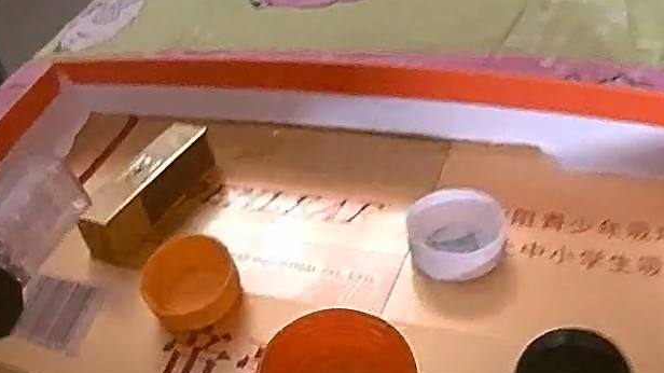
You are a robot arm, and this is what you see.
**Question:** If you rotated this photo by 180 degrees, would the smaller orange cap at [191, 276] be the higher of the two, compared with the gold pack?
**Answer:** yes

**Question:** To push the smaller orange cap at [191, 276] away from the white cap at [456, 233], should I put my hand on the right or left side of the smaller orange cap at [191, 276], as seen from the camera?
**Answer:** right

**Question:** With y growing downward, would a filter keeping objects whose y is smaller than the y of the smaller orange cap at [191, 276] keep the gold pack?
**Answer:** yes

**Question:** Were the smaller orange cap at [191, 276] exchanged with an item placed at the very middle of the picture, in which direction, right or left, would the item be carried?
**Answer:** left

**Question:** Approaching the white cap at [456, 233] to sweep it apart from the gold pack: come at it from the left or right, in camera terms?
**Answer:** left

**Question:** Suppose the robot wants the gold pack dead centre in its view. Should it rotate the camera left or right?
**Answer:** left

